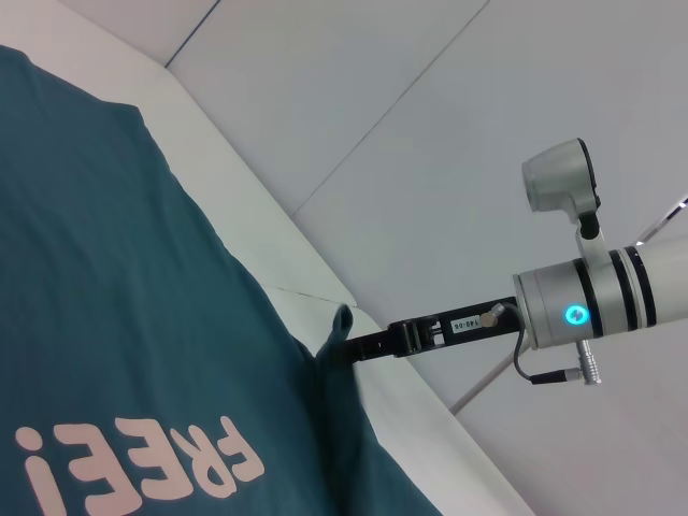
For my depth test, please say which of pixel (167, 86) and pixel (541, 37) is the farther object.
=> pixel (167, 86)
Depth estimate for pixel (201, 82), please. I need it in centimetres. Round it. Don't use digits.
=> one hundred ten centimetres
Pixel (565, 246) — depth, in centimetres? Round it. Don't use digits.
=> eighty-one centimetres
I need the actual distance from pixel (199, 259) to pixel (201, 82), not the on-screen one. I need it in centimetres. Round it. Don't use digits.
=> fifty-nine centimetres
Tell me the distance between the camera and pixel (199, 259). I need it in centimetres. Round it. Don't use digits.
=> sixty centimetres
Find the distance between pixel (518, 228) and the camera. I need it in centimetres. Round it. Don't use digits.
=> eighty-four centimetres
